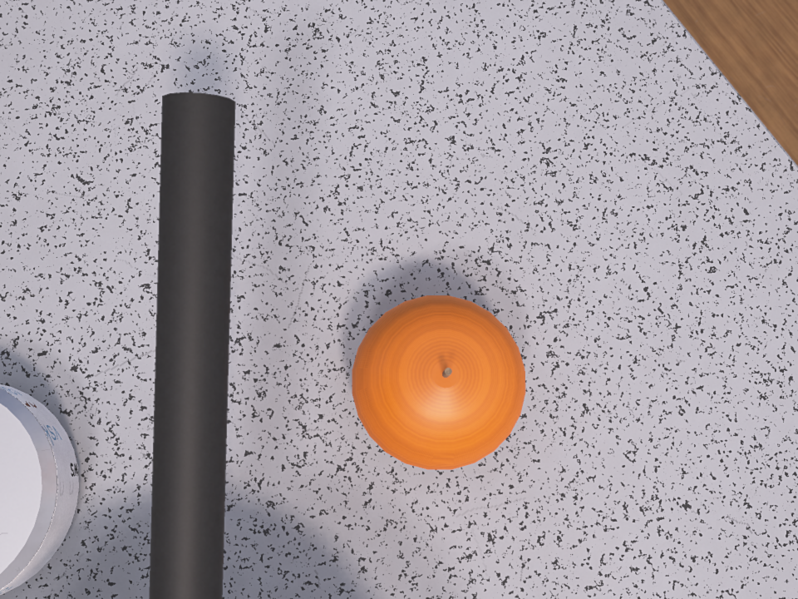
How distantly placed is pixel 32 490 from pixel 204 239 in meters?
0.132

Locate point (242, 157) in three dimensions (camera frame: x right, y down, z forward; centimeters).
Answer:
(-6.8, -6.1, 38.8)

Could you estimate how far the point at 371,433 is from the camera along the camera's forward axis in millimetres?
331

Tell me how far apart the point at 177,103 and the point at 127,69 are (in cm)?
14.9

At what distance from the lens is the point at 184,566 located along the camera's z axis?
261 millimetres

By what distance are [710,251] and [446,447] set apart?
0.155 meters

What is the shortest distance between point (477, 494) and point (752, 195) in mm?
178

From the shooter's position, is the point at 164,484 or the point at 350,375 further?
the point at 350,375

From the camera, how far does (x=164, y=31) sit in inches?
15.62

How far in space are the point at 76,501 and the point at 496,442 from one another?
0.547 feet

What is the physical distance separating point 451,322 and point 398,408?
0.036 metres

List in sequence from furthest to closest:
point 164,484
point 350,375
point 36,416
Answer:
point 350,375 → point 36,416 → point 164,484

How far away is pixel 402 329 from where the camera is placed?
1.059ft

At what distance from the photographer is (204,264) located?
262 millimetres

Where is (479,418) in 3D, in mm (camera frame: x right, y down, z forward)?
(28, 42, 316)

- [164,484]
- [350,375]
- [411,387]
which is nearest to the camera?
[164,484]

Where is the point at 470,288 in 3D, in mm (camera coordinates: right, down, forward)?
(31, -5, 382)

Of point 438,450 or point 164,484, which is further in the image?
point 438,450

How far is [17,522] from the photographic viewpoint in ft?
1.063

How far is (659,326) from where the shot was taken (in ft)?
1.255

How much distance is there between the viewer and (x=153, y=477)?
26.6 centimetres

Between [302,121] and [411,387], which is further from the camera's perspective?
[302,121]

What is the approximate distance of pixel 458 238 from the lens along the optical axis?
386mm
